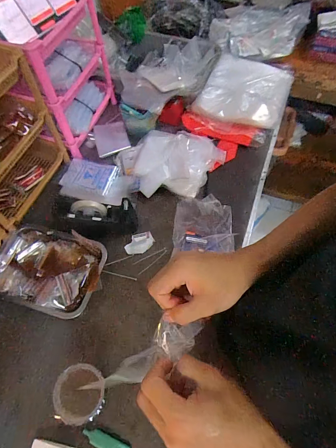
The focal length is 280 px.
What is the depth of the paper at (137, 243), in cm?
72.9
